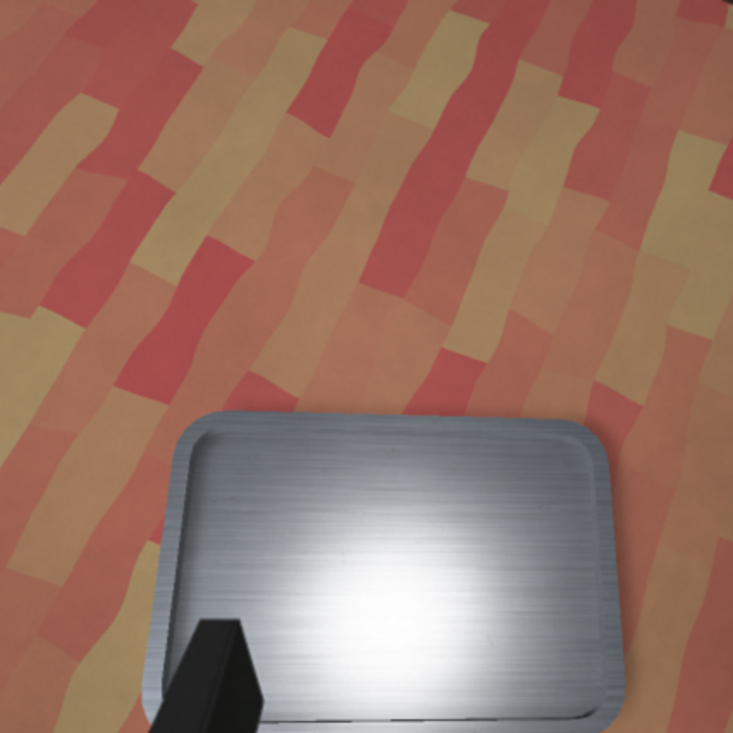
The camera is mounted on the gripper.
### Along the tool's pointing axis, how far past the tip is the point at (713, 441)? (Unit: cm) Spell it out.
twenty-two centimetres

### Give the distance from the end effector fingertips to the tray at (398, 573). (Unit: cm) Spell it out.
twenty-two centimetres

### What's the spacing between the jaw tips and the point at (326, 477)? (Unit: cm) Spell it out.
twenty-four centimetres

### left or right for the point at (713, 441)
right

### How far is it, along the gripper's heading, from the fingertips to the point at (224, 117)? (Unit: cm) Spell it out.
thirty-six centimetres

